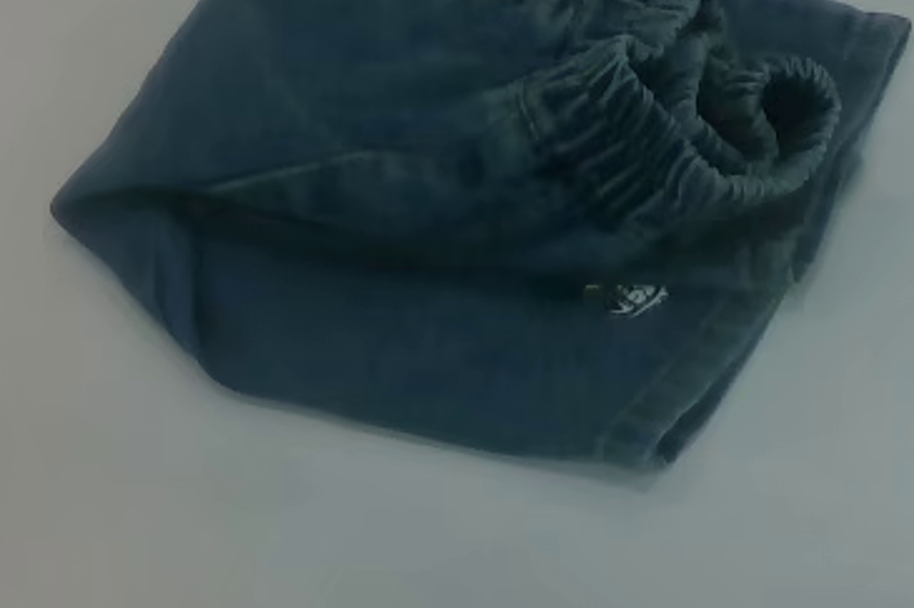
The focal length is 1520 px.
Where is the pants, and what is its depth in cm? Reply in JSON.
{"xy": [459, 213], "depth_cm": 54.3}
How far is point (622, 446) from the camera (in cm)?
52.7
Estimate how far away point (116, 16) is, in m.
0.664
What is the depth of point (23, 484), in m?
0.520
